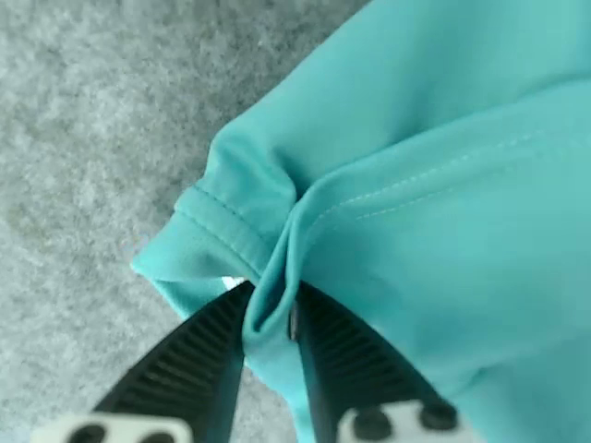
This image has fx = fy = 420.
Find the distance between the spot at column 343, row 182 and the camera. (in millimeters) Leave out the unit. 119
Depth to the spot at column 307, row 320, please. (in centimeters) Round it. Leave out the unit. 11
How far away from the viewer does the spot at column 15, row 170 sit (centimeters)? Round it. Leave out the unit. 13
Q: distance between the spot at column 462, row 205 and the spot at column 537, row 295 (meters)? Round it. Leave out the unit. 0.04
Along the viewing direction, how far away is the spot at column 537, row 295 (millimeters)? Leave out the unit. 136
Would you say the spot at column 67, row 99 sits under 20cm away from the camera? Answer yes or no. yes
